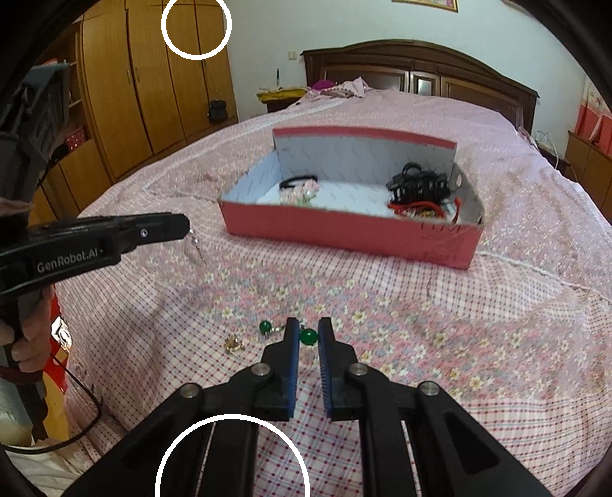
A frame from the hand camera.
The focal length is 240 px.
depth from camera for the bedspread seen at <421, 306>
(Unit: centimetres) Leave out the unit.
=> 17.1
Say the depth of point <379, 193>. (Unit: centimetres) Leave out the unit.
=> 30.3
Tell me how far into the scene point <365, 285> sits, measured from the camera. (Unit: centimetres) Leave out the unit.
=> 19.3
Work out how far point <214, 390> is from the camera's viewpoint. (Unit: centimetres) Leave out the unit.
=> 6.5
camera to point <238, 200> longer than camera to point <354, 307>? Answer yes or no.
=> Yes
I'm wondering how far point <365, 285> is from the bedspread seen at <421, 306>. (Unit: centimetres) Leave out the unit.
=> 5.1
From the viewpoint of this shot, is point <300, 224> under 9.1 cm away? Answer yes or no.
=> No
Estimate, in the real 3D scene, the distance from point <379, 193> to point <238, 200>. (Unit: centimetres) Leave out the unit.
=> 18.9
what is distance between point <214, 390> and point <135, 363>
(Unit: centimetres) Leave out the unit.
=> 15.9
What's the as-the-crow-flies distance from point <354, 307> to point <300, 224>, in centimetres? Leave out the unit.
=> 9.3
